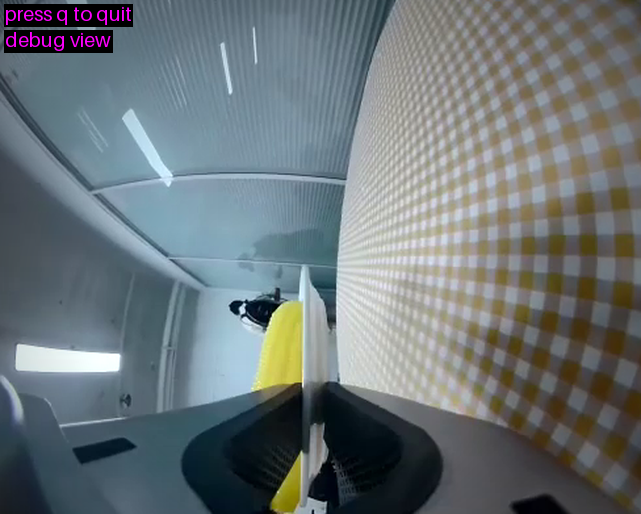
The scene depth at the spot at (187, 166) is 34.9 inches.
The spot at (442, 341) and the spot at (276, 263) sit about 74.0 inches from each other.
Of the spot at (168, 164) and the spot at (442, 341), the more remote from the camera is the spot at (168, 164).
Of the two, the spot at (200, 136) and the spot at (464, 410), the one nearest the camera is the spot at (464, 410).
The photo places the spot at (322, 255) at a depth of 70.4 inches.
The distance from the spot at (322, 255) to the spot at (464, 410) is 66.1 inches.
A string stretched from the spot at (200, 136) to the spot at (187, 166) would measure 8.6 inches.
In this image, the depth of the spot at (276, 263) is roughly 77.3 inches.
